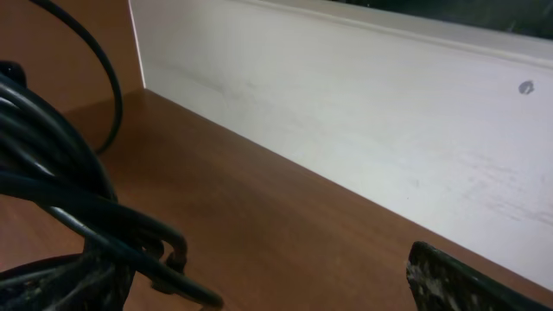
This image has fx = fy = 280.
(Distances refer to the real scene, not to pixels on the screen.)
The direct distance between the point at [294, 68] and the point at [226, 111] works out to 0.28 meters.
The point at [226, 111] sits 0.84 meters from the camera.
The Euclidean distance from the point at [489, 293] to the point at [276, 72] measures 0.66 meters.
